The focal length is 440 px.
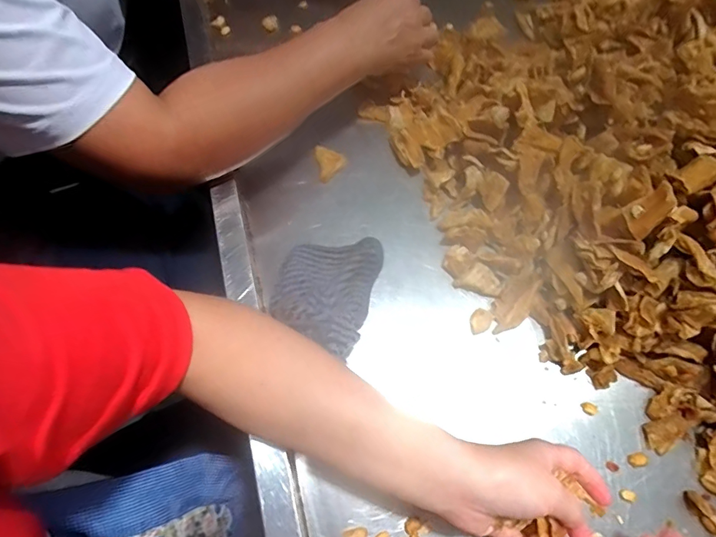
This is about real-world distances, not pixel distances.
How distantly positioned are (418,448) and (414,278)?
196 millimetres

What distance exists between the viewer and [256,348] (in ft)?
0.94

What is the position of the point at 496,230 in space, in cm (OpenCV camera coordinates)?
(13.9, -3.8, 44.6)

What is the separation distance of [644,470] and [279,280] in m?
0.36

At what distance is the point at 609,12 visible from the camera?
551mm

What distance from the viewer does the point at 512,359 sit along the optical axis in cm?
41.9

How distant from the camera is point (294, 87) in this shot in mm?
400

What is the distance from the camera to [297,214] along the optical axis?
466mm

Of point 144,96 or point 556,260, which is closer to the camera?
point 144,96

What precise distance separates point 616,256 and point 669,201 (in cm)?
5.8

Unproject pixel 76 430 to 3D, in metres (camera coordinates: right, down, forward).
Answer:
(-0.144, 0.082, 0.225)

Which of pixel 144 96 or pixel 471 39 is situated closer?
pixel 144 96

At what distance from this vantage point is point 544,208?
438mm

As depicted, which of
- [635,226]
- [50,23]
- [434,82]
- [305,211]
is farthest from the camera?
[434,82]

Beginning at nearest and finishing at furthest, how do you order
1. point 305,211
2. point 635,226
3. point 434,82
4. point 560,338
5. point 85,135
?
point 85,135, point 635,226, point 560,338, point 305,211, point 434,82

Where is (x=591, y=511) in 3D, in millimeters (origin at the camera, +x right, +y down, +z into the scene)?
(194, 202, 368)

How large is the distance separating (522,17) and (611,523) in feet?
1.96

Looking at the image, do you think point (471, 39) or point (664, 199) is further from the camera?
point (471, 39)

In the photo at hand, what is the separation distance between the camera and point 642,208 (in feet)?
1.18

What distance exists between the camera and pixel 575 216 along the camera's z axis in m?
0.41

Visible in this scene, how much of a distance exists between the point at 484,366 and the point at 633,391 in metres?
0.14

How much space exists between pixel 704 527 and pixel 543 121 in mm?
392

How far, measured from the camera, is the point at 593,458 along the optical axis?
385 millimetres
